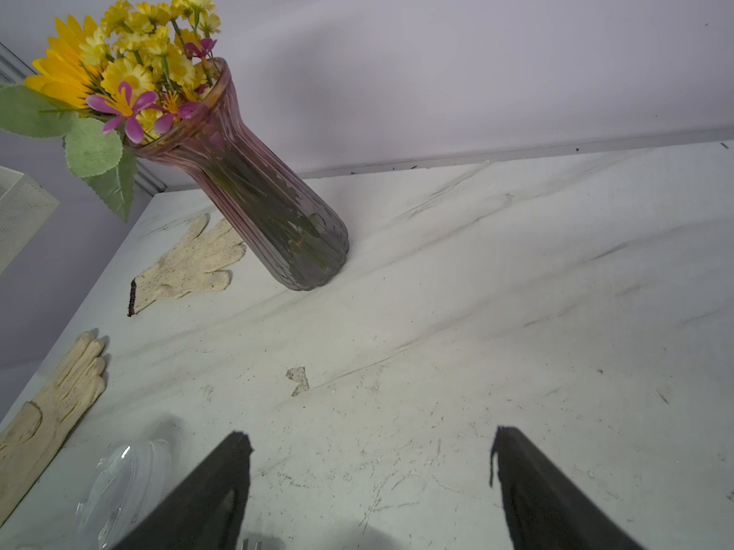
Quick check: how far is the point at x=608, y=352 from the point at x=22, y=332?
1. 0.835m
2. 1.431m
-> 1.
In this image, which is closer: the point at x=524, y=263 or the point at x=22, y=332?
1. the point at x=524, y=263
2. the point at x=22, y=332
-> 1.
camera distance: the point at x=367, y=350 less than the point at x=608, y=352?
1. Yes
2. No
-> 2.
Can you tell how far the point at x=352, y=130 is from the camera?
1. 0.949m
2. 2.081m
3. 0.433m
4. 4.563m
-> 3.
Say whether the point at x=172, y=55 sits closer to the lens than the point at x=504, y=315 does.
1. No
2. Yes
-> 2.
